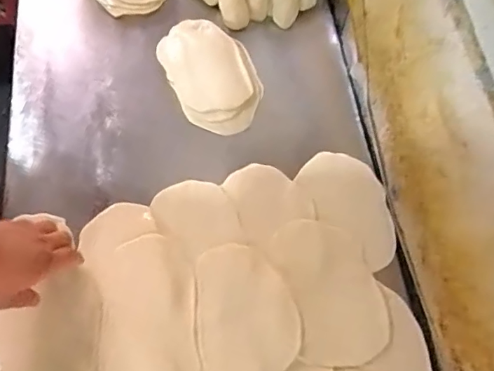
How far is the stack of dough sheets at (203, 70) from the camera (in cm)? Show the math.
Edge pixels: (182, 20), (238, 133)
Actual span: about 22.1 cm
Apparent span = sqrt((238 - 182)^2 + (133 - 20)^2) = 126 px
Focal length: about 490 px
Distance = focal length * actual span / apparent span = 490 * 22.1 / 126 = 85.9 cm
